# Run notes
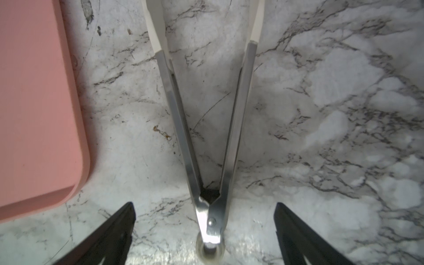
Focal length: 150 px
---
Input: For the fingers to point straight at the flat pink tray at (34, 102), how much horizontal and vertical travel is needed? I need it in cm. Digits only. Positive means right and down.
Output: [-16, -4]
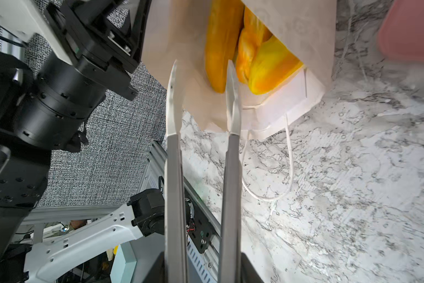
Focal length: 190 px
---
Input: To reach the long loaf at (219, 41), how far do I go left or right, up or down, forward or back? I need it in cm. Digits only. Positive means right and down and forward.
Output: [2, -11, 22]
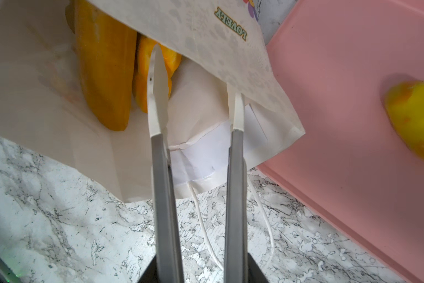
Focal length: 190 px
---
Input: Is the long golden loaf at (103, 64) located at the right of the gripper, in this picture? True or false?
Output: False.
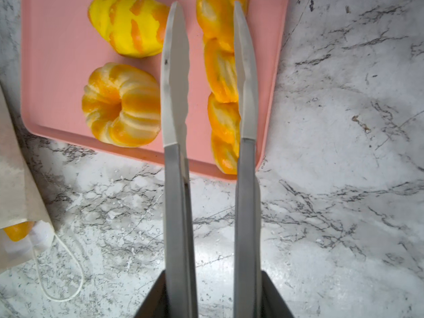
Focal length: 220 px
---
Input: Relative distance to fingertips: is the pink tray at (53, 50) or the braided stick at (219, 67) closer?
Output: braided stick
